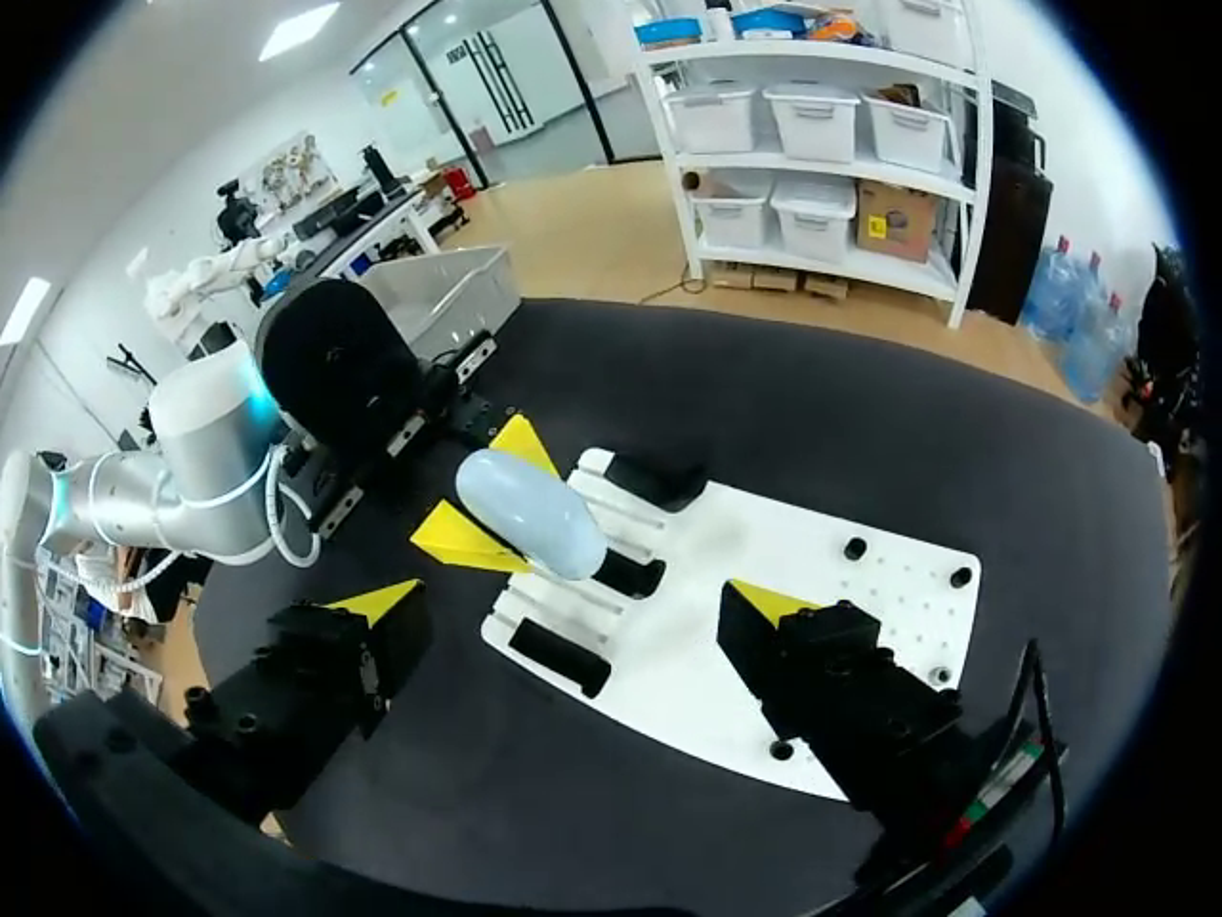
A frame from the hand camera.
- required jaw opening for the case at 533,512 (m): 0.025
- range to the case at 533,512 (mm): 115
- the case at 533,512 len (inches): 2.2
